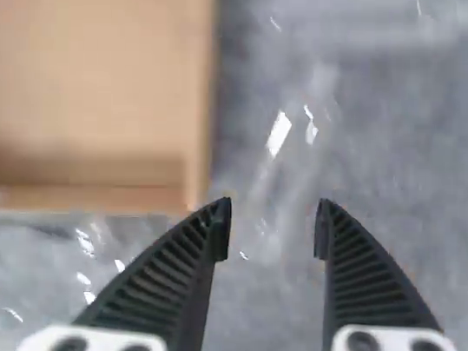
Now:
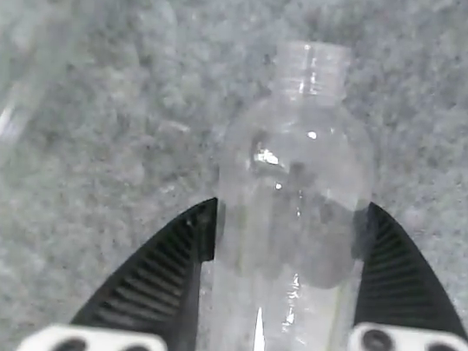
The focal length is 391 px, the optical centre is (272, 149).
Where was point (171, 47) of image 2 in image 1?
[354, 153]
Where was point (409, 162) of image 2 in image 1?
out of view
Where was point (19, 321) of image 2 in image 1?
[300, 327]
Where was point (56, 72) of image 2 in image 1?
[305, 180]
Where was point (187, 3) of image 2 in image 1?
[358, 132]
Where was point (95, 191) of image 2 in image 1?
hidden
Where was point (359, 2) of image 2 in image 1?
[437, 107]
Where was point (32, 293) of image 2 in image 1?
[306, 305]
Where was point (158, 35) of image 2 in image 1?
[348, 150]
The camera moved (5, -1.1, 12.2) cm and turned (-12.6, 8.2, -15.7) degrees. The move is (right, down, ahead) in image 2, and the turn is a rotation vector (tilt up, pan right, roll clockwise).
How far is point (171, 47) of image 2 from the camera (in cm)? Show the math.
Same point in image 1: (354, 153)
Lens distortion: small
Corrected for the turn = (354, 153) rotated by (12.6, -8.2, 15.7) degrees = (306, 82)
Shift in x = 306 - 171 = 135 px
Pixels from centre = 306 - 272 = 34 px
Depth = (focal length * move right - pixels from centre * move ahead) / shift = (391 * 5 - 34 * 12.2) / 135 = (1955 - 414.8) / 135 = 1540.2 / 135 = 11.4 cm
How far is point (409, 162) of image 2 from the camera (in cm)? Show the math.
Same point in image 1: out of view, so can't triangulate
Depth by eye ≈ 13.2 cm
